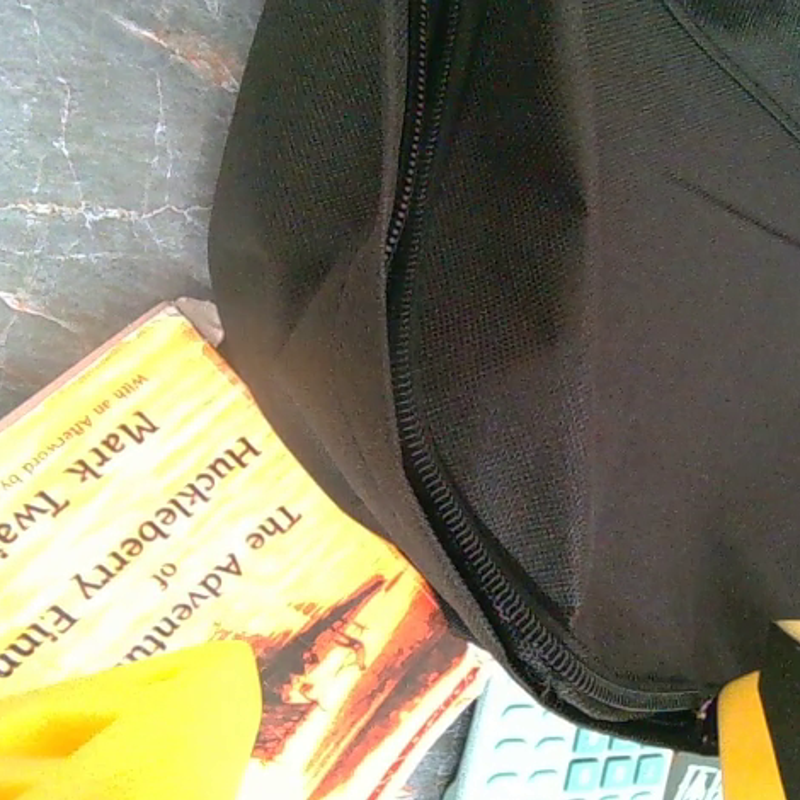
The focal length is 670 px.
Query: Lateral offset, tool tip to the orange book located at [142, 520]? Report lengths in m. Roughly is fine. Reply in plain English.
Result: The lateral move that lines the hand up with the orange book located at [142, 520] is 0.10 meters left.
